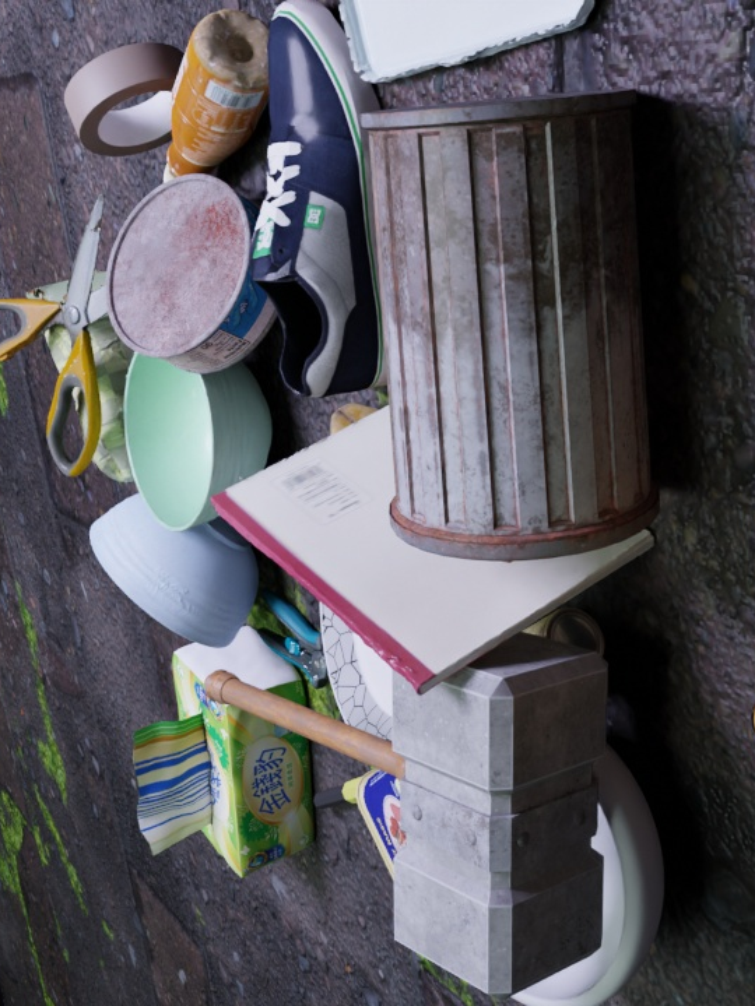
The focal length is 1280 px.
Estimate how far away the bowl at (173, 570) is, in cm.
105.0
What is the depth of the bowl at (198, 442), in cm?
98.0
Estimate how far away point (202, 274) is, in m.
0.867
